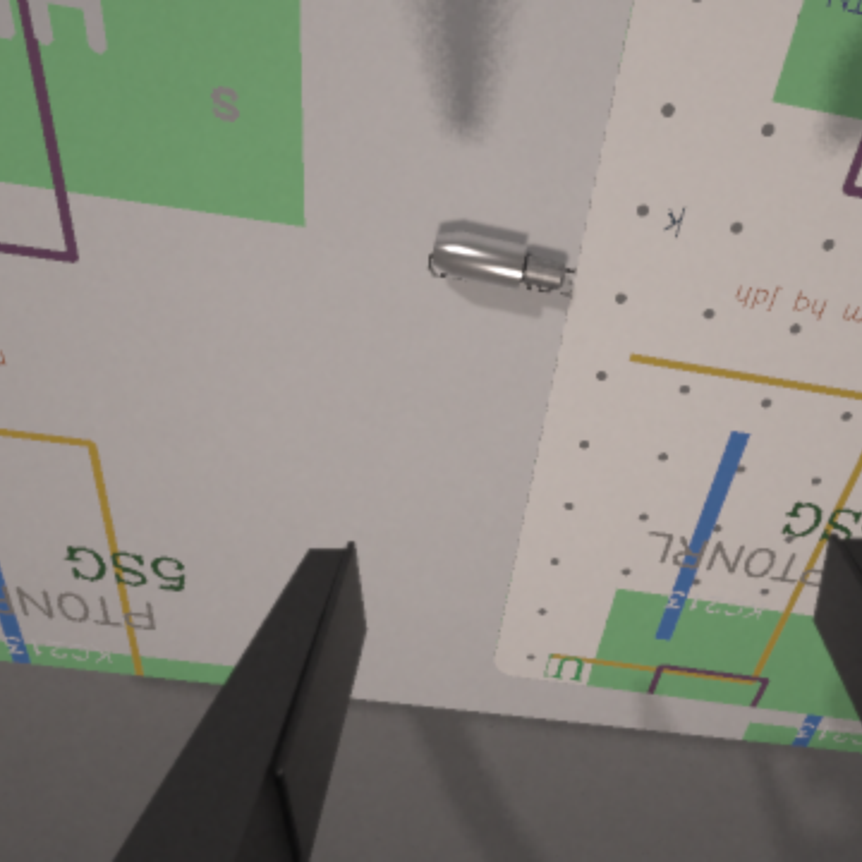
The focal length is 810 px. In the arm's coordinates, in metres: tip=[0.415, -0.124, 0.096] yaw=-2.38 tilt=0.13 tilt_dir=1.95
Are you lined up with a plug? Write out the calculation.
Plug: at (494, 262)
Going straight down, the gripper lands at: (579, 229)
Gap right in the picture ≈ -0.027 m
Gap up in the picture ≈ -0.006 m
Picture right, in the arm's axes = (cos(yaw), sin(yaw)) = (cos(-2.38), sin(-2.38)) = (-0.724, -0.690)
Picture up, in the arm's axes = (-sin(yaw), cos(yaw)) = (0.690, -0.724)
Move = gap right · picture right + gap up · picture up = -0.027 · (-0.724, -0.690) + (-0.006) · (0.690, -0.724) = (0.015, 0.023) m
Target = tip + move = (0.415, -0.124) + (0.015, 0.023) = (0.430, -0.101) m
Length of the move = √(0.015² + 0.023²) = 0.027 m
Lined up (within 0.02 m)? 0.027 ≥ 0.02, so no
